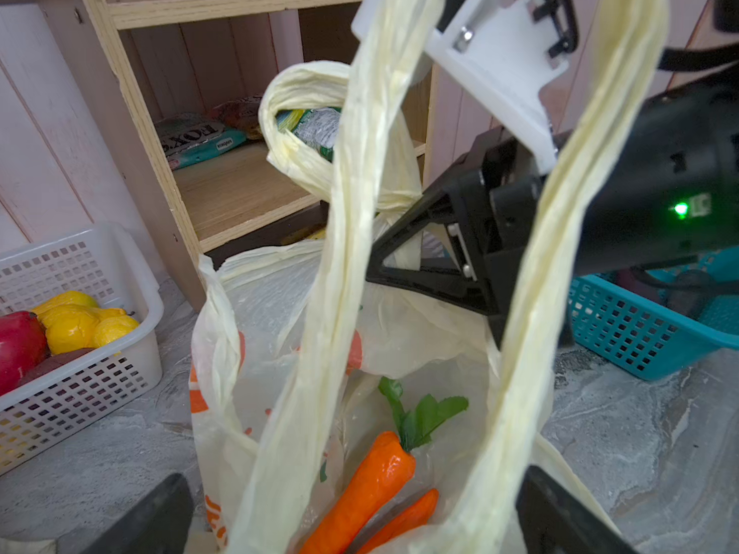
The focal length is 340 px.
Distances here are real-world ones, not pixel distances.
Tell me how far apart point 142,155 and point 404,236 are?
212 mm

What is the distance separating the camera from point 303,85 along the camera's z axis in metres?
0.134

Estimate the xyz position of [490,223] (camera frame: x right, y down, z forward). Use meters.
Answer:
(0.048, -0.020, 0.140)

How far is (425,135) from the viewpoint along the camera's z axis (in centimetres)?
44.1

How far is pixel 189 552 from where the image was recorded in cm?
22.7

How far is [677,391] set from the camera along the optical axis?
37.0 cm

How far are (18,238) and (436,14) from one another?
1.935ft

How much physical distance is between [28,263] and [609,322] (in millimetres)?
700

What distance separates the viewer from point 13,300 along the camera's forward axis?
41.5cm

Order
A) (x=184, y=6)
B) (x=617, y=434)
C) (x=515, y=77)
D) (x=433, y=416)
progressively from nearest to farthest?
(x=515, y=77)
(x=184, y=6)
(x=433, y=416)
(x=617, y=434)

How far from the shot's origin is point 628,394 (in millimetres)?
367

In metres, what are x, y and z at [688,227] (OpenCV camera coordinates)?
(0.104, -0.015, 0.117)

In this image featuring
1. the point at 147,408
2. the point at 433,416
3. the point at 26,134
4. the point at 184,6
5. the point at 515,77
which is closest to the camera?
the point at 515,77

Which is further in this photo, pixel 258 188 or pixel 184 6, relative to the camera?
pixel 258 188

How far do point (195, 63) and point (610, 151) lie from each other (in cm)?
59.2

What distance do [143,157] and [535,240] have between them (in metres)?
0.279

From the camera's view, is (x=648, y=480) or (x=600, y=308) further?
(x=600, y=308)

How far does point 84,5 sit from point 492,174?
23.4cm

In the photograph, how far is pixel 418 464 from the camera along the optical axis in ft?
0.936

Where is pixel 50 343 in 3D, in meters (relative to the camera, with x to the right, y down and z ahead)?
(-0.363, 0.071, 0.361)

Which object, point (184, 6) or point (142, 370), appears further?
point (142, 370)

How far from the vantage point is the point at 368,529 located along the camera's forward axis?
26.6 centimetres

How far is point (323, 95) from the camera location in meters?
0.140
